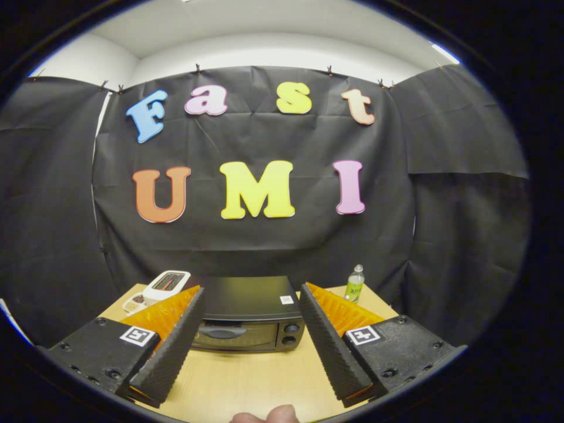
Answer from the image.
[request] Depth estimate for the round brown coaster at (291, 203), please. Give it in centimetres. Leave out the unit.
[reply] no round brown coaster in this image
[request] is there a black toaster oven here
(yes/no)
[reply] yes
